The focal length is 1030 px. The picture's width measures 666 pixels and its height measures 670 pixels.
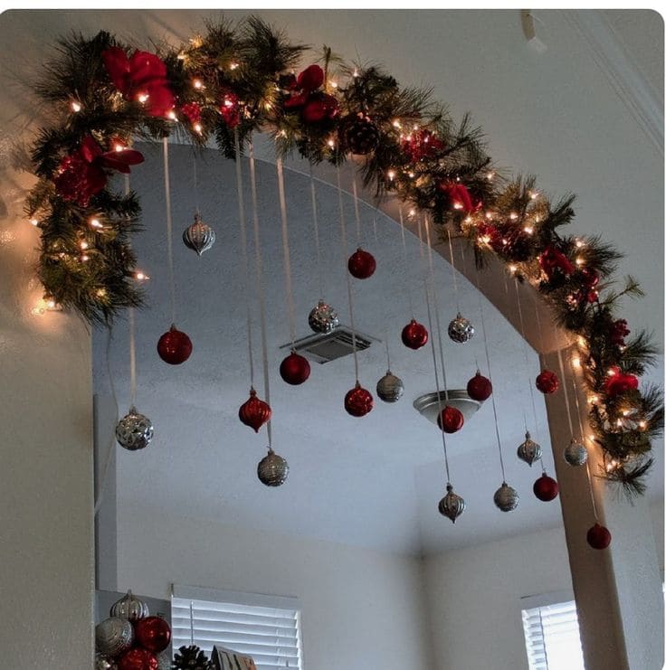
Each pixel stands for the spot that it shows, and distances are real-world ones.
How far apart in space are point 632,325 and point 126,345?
1844 mm

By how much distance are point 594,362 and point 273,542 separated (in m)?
3.23

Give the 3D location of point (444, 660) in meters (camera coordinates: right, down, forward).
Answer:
(0.67, 1.96, 6.18)

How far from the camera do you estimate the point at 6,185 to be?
1.22m

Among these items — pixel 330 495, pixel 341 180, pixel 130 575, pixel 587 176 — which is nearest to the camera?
pixel 341 180

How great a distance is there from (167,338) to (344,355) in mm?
2726

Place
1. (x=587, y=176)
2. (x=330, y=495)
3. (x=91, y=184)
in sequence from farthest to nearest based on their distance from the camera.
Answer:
1. (x=330, y=495)
2. (x=587, y=176)
3. (x=91, y=184)

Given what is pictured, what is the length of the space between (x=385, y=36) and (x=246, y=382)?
2.53m

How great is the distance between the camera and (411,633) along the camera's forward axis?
6.14 metres

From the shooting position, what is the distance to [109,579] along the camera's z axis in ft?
8.30

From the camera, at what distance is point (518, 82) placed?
8.41 feet

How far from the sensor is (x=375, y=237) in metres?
3.30

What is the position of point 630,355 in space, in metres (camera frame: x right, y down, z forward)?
(0.72, 0.05, 2.47)

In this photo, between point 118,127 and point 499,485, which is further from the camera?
point 499,485

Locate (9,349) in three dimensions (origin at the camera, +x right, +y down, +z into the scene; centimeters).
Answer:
(-37, 2, 117)

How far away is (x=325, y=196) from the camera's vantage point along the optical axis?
9.91 feet

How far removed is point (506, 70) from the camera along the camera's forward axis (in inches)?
99.2

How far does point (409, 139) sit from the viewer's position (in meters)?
1.86

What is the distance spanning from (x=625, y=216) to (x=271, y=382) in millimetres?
1904

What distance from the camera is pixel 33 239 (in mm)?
1242

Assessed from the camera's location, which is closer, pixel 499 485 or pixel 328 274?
pixel 328 274

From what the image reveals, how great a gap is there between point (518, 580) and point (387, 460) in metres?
1.10

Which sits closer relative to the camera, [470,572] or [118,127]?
[118,127]
